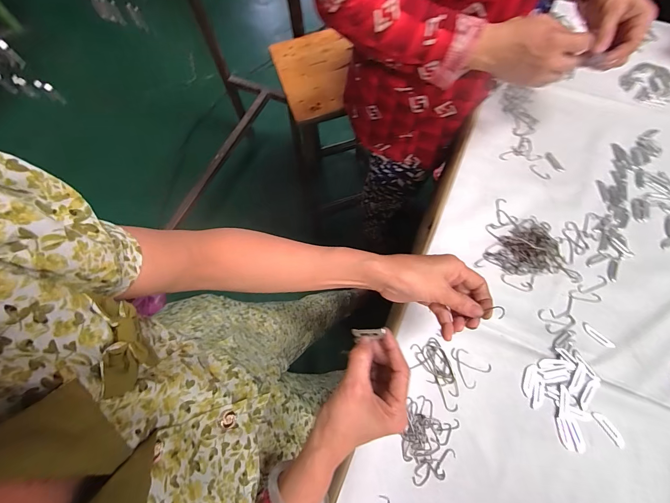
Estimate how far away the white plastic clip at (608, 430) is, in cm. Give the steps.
Edge pixels: (593, 412), (624, 447)
Actual size ≈ 5.8 cm
Size in pixels = √((624 − 593)² + (447 − 412)²) = 47 px
Focal length ≈ 320 px
Depth = focal length × actual size / size in pixels = 320 × 5.8 / 47 = 39.5 cm
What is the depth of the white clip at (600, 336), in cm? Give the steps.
Edge pixels: (582, 324), (614, 348)
Actual size ≈ 5.5 cm
Size in pixels = √((614 − 582)² + (348 − 324)²) = 40 px
Depth = focal length × actual size / size in pixels = 320 × 5.5 / 40 = 44.0 cm
